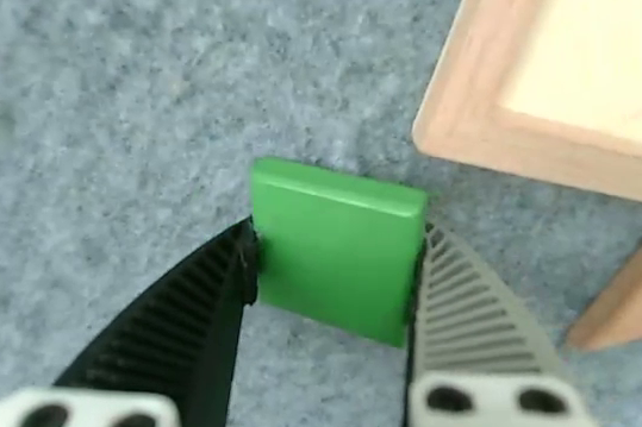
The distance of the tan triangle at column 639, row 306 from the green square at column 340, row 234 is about 2.9 inches.
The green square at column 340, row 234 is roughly 1.3 inches across.
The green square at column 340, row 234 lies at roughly 4.3 inches from the camera.
